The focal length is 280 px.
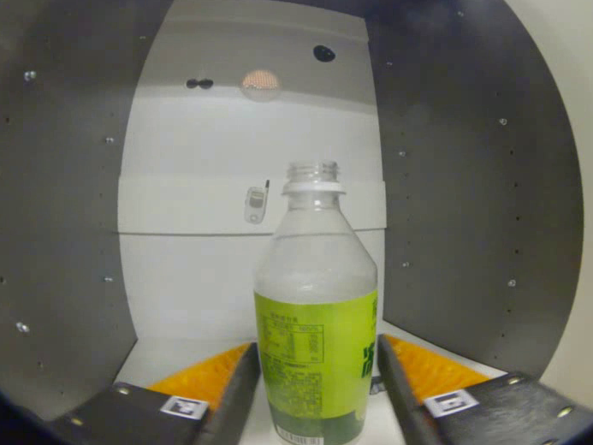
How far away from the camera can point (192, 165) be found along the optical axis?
1.034ft

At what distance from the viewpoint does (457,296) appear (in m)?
0.25

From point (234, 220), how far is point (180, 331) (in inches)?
7.40

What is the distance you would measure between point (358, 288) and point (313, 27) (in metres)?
0.48

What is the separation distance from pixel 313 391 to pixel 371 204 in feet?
1.03

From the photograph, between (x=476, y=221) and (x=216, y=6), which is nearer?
(x=476, y=221)

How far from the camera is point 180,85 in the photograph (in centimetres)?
30.3

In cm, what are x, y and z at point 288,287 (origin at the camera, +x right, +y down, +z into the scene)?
(-0.3, 3.0, 10.8)

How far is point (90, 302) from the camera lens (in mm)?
188

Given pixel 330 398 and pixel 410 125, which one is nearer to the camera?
pixel 330 398

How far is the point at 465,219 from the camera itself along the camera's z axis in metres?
0.24

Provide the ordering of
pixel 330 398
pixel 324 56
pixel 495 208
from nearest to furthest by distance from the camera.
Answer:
pixel 330 398 → pixel 495 208 → pixel 324 56

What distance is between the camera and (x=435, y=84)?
0.821 feet

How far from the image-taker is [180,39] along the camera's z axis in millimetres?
295

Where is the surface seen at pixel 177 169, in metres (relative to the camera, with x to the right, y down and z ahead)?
(-0.148, -0.072, 0.310)

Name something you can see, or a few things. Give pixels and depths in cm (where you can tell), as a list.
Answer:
- bottle (316, 313): 10.4 cm
- cabinet (45, 228)

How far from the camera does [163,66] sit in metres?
0.29

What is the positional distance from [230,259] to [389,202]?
9.21 inches
